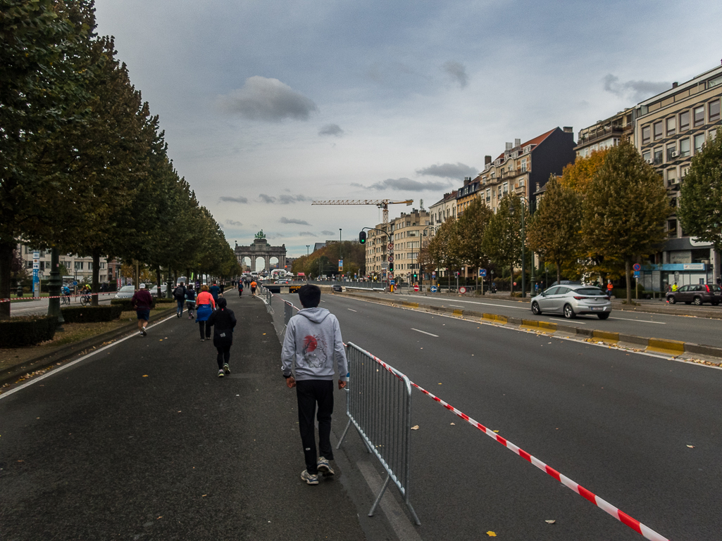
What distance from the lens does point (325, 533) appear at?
3836mm

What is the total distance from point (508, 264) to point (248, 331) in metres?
46.1

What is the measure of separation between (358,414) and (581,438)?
244 centimetres

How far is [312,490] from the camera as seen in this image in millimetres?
4652

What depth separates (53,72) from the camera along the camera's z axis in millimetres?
9164

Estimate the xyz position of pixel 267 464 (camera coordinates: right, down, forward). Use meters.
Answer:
(-0.90, 1.88, 5.28)

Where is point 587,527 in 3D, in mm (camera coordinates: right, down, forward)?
(1609, 1835, 3891)

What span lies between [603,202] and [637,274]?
5843mm

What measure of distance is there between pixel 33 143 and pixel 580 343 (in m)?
13.9

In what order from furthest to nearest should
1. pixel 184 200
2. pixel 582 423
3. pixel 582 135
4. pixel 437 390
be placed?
pixel 582 135
pixel 184 200
pixel 437 390
pixel 582 423

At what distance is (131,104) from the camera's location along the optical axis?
23.8 m

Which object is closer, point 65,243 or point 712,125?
point 65,243

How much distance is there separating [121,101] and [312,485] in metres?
20.6

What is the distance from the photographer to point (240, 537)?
3.80m

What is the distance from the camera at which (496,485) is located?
4.67m

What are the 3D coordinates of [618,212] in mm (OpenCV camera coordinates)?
(18471, -4150, 39281)

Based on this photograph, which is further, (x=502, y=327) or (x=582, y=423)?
(x=502, y=327)

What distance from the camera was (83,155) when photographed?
14500 millimetres

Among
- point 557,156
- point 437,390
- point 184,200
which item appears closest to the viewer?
point 437,390

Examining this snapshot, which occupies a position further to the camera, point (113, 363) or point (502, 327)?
point (502, 327)

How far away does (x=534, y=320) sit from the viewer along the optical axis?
20594 mm

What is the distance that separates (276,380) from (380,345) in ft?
16.1

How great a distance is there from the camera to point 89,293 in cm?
4544
